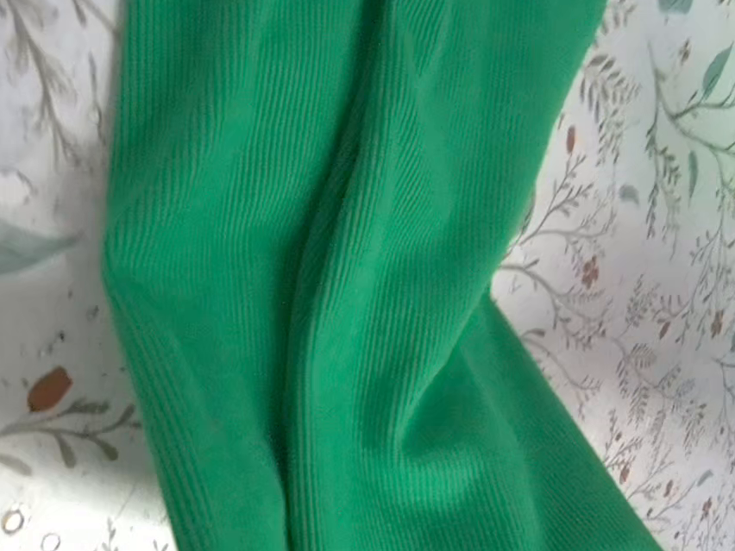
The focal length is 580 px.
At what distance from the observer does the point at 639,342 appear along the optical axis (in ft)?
1.153

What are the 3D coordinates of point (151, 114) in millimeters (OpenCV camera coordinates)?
(-47, -33, 123)

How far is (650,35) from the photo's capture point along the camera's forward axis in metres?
0.292

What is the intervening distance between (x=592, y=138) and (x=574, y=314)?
0.071 meters

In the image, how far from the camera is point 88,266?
0.121 meters

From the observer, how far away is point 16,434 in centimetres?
11.3

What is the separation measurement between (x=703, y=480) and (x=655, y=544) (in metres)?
0.362

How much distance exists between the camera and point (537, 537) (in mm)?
156

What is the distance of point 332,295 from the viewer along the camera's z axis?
14.5cm

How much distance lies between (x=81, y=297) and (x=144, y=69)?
0.049m

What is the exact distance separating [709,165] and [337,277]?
287 mm

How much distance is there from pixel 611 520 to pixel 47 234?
0.157 meters

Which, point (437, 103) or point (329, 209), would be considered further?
point (437, 103)

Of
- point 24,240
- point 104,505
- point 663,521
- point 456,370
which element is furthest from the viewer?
point 663,521

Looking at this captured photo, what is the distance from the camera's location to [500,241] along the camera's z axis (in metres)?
0.190

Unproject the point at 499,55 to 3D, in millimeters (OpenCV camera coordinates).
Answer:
(35, -60, 196)

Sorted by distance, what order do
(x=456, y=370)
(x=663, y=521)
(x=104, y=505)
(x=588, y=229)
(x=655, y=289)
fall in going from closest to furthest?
1. (x=104, y=505)
2. (x=456, y=370)
3. (x=588, y=229)
4. (x=655, y=289)
5. (x=663, y=521)

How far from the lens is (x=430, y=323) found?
0.164m

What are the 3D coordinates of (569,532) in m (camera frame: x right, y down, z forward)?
(0.050, 0.063, 0.161)

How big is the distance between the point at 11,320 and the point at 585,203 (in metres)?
0.237

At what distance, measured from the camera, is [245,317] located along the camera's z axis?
13.7 cm

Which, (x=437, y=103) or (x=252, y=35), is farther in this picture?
(x=437, y=103)

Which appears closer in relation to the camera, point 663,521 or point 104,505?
point 104,505
